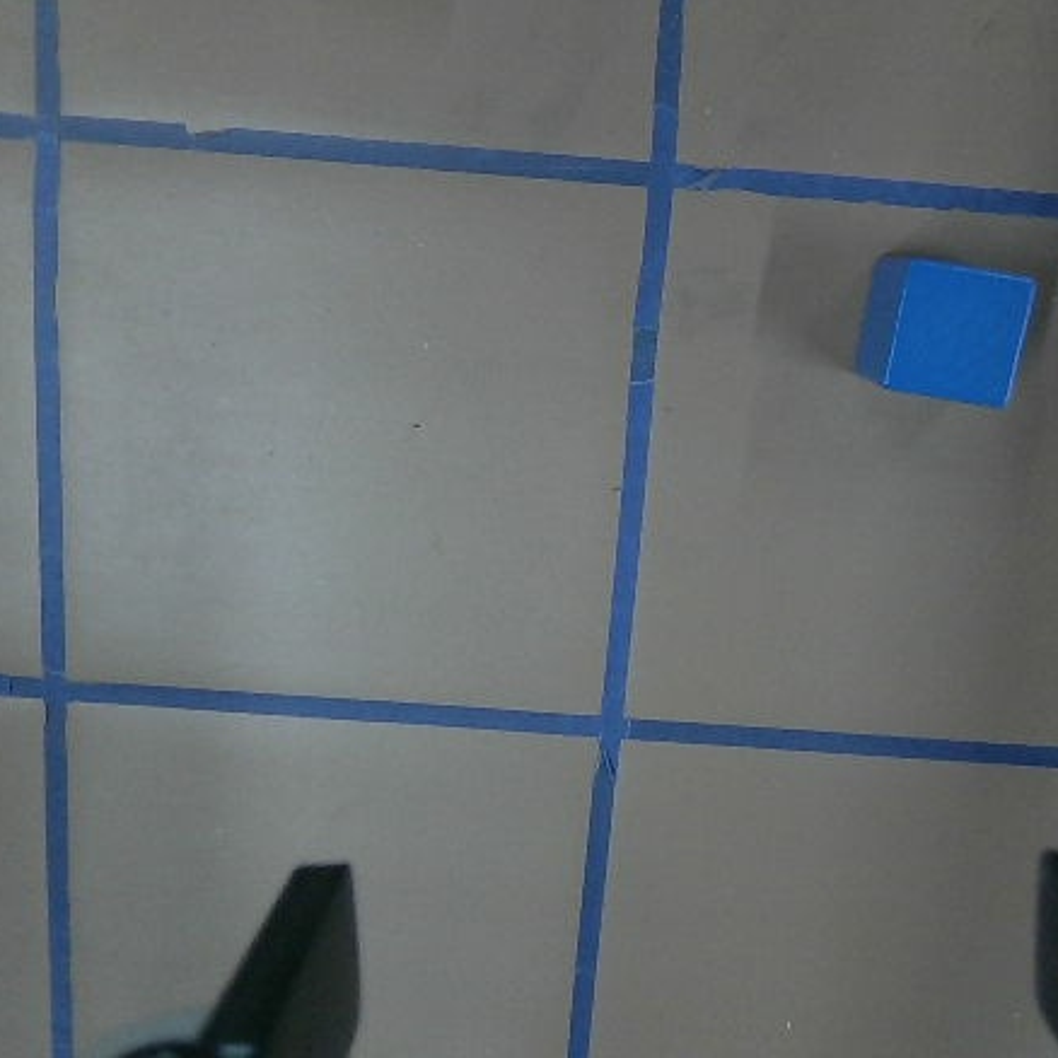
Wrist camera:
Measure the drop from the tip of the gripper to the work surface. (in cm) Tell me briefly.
The fingertips are 32.3 centimeters off the work surface.
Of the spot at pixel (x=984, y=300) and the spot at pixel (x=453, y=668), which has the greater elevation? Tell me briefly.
The one that's higher is the spot at pixel (x=984, y=300).
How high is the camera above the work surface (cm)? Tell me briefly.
The lens's height over the work surface is 46.8 centimeters.
